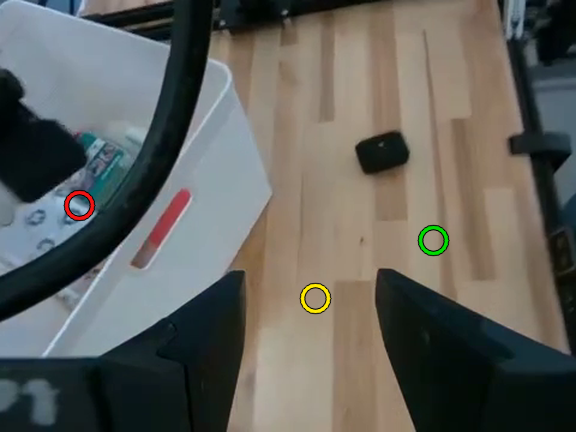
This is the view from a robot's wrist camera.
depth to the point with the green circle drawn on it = 46.1 cm
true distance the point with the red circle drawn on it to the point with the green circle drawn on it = 45.2 cm
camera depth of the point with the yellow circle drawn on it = 46.5 cm
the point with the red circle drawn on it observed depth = 50.7 cm
